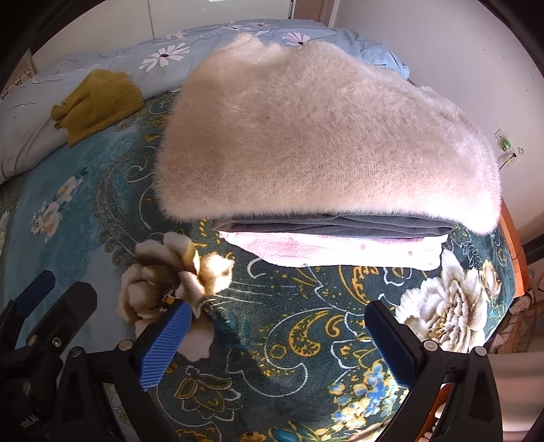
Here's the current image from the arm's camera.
Q: Which one is more distant from the lens: the spot at pixel x=104, y=168 or the spot at pixel x=182, y=114?
A: the spot at pixel x=104, y=168
Q: What depth would a depth sensor at the camera report for the folded pink-white garment at x=340, y=251 (cm)?
A: 21.2 centimetres
Q: Give a pixel on a folded grey garment, and its distance along the optical axis in cm.
A: x=333, y=225, 17.1 centimetres
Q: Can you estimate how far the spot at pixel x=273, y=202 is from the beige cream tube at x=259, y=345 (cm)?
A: This image doesn't seem to have a beige cream tube in it.
Q: What's the camera depth reading for the folded cream fluffy sweater at x=306, y=135 (cm)?
A: 9.8 centimetres
Q: Compute the depth of the spot at pixel x=427, y=187 in camera coordinates. Report lengths in cm.
A: 9.4 centimetres
